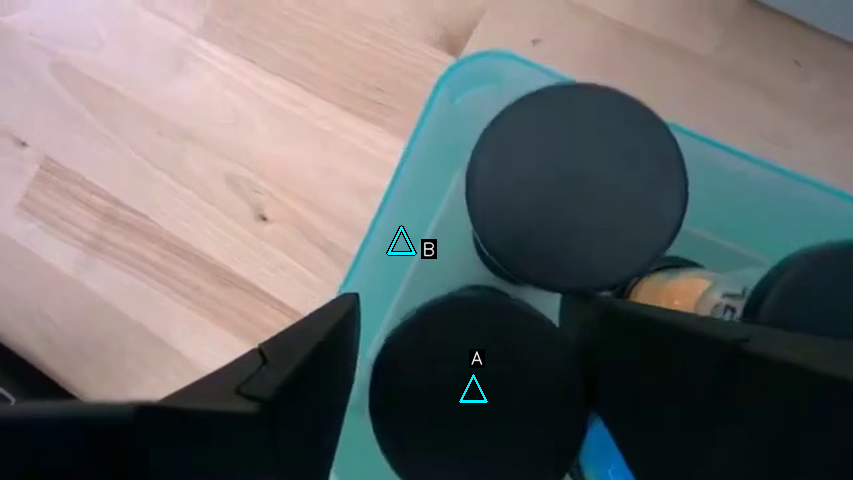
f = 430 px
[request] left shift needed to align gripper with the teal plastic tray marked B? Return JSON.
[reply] {"answer": true}
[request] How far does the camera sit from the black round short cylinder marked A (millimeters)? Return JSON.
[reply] {"answer_mm": 84}
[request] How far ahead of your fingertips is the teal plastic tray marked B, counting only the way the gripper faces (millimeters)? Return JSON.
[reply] {"answer_mm": 91}
